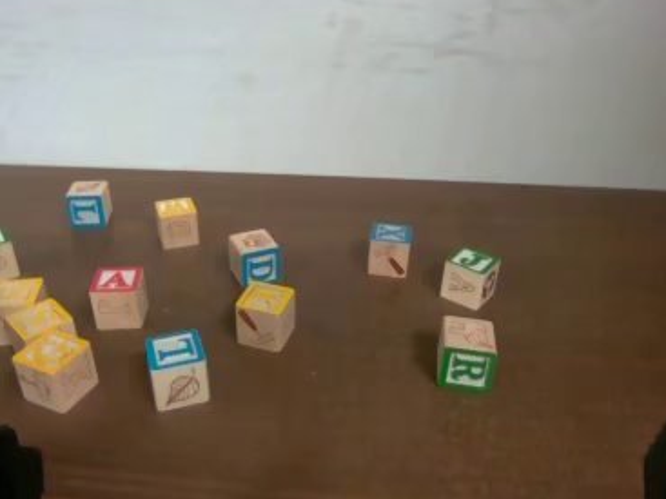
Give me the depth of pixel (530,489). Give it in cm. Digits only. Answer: 29.6
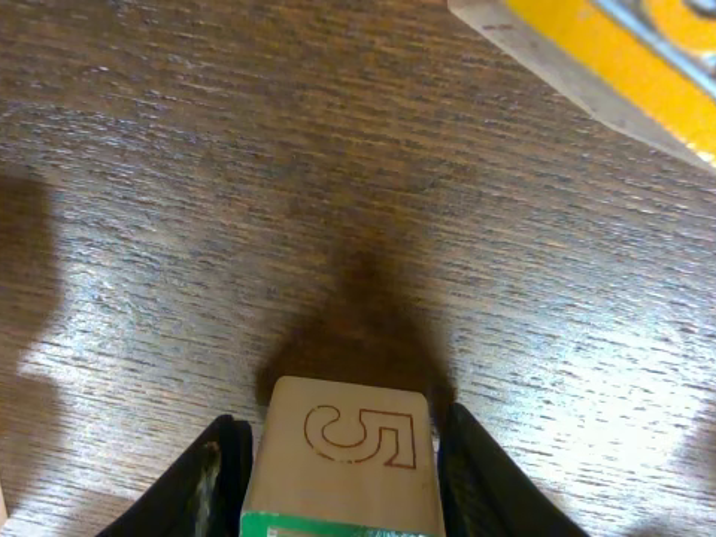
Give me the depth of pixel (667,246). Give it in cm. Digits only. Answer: 8.1
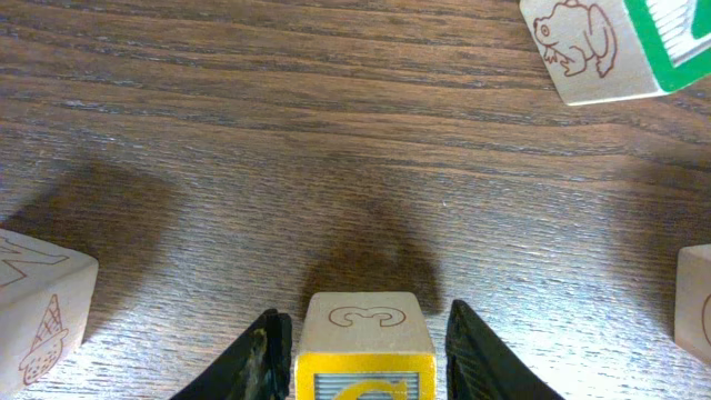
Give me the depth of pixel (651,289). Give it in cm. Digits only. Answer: 10.4
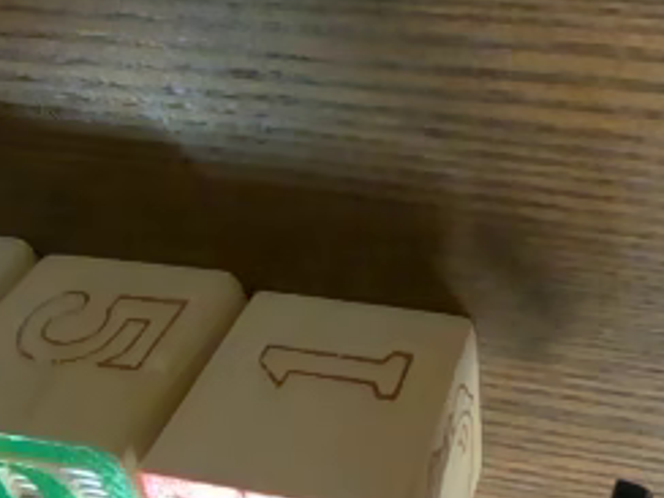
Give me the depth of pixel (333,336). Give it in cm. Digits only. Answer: 10.8
